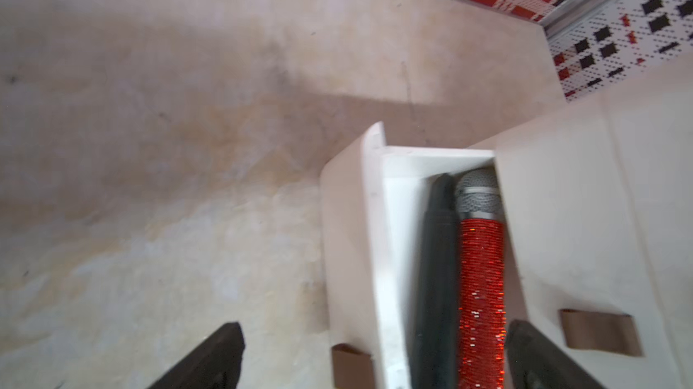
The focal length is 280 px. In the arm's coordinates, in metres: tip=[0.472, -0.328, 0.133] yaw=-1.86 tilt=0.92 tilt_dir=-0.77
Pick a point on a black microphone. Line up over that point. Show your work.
Black microphone: at (434, 277)
Spot straight below the gripper: (284, 304)
Offset right in the image ≈ 0.110 m
Offset up in the image ≈ 0.016 m
Image right, in the arm's axes = (cos(yaw), sin(yaw)) = (cos(-1.86), sin(-1.86)) = (-0.285, -0.958)
Image up, in the arm's axes = (-sin(yaw), cos(yaw)) = (0.958, -0.285)
Move = offset right * image right + offset up * image up = 0.110 * (-0.285, -0.958) + 0.016 * (0.958, -0.285) = (-0.016, -0.110) m
New position = tip + move = (0.472, -0.328) + (-0.016, -0.110) = (0.456, -0.438) m
Length of the move = sqrt((-0.016)^2 + (-0.110)^2) = 0.111 m
Lined up before moving (within 0.02 m)? 0.111 >= 0.02, so no
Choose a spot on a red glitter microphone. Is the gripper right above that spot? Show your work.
Red glitter microphone: at (482, 298)
Spot straight below the gripper: (284, 304)
Offset right in the image ≈ 0.147 m
Offset up in the image ≈ 0.000 m
Image right, in the arm's axes = (cos(yaw), sin(yaw)) = (cos(-1.86), sin(-1.86)) = (-0.285, -0.958)
Image up, in the arm's axes = (-sin(yaw), cos(yaw)) = (0.958, -0.285)
Move = offset right * image right + offset up * image up = 0.147 * (-0.285, -0.958) + 0.000 * (0.958, -0.285) = (-0.042, -0.141) m
New position = tip + move = (0.472, -0.328) + (-0.042, -0.141) = (0.430, -0.469) m
Length of the move = sqrt((-0.042)^2 + (-0.141)^2) = 0.147 m
Lined up (within 0.02 m)? 0.147 >= 0.02, so no
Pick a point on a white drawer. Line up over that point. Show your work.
White drawer: at (381, 260)
Spot straight below the gripper: (284, 304)
Offset right in the image ≈ 0.032 m
Offset up in the image ≈ 0.025 m
Image right, in the arm's axes = (cos(yaw), sin(yaw)) = (cos(-1.86), sin(-1.86)) = (-0.285, -0.958)
Image up, in the arm's axes = (-sin(yaw), cos(yaw)) = (0.958, -0.285)
Move = offset right * image right + offset up * image up = 0.032 * (-0.285, -0.958) + 0.025 * (0.958, -0.285) = (0.015, -0.038) m
New position = tip + move = (0.472, -0.328) + (0.015, -0.038) = (0.487, -0.366) m
Length of the move = sqrt(0.015^2 + (-0.038)^2) = 0.041 m
Lined up before moving (within 0.02 m)? 0.041 >= 0.02, so no
